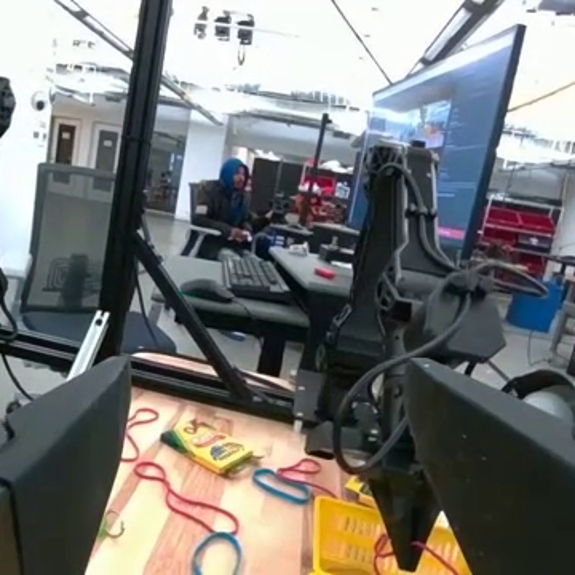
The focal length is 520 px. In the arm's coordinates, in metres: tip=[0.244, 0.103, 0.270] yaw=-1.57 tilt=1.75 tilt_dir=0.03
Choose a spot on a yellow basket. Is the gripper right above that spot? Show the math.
Yellow basket: at (348, 521)
Spot straight below the gripper: below the image
Gap right in the image ~ 0.153 m
Gap up in the image ~ 0.338 m
Image right, in the arm's axes = (cos(yaw), sin(yaw)) = (cos(-1.57), sin(-1.57)) = (0.001, -1.000)
Image up, in the arm's axes = (-sin(yaw), cos(yaw)) = (1.000, 0.001)
Move = gap right * image right + gap up * image up = 0.153 * (0.001, -1.000) + 0.338 * (1.000, 0.001) = (0.338, -0.153) m
Goal = tip + move = (0.244, 0.103) + (0.338, -0.153) = (0.582, -0.050) m
Length of the move = sqrt(0.338**2 + (-0.153)**2) = 0.371 m
Lined up (within 0.02 m)? 0.371 >= 0.02, so no
